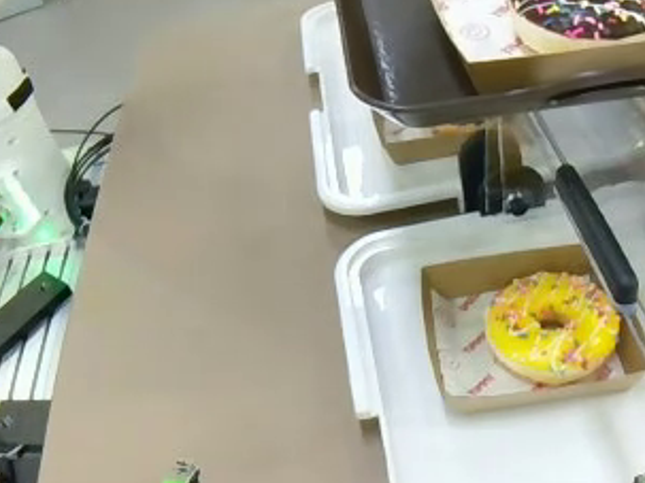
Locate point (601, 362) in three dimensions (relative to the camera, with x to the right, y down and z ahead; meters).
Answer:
(0.188, 0.082, 0.496)

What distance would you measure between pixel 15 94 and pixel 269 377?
1.992 feet

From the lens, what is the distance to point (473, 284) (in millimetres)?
588

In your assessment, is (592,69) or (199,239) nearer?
(592,69)

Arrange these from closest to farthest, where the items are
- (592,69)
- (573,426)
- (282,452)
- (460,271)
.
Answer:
(592,69) < (573,426) < (282,452) < (460,271)

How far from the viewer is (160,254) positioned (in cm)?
72.2

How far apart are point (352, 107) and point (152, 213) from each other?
0.240 metres

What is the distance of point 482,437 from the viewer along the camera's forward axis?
1.617 ft

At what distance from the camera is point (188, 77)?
983mm

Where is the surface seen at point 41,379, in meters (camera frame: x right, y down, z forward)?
(-0.322, 0.154, 0.835)

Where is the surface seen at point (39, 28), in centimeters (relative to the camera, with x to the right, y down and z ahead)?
(-143.3, -107.5, 363.1)

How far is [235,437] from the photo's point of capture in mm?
547

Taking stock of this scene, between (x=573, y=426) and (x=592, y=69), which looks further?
(x=573, y=426)

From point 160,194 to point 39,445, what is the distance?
290mm

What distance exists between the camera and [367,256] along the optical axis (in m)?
0.624

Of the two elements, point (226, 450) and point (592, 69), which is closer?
point (592, 69)

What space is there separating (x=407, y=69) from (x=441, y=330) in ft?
0.674

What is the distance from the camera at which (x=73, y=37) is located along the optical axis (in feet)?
11.257

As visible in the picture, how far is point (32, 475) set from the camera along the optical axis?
71.7 cm

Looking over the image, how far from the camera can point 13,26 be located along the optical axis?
12.376ft

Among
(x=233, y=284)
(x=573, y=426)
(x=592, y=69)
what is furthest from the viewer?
(x=233, y=284)

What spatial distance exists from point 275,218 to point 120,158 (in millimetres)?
250

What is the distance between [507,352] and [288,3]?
741 millimetres
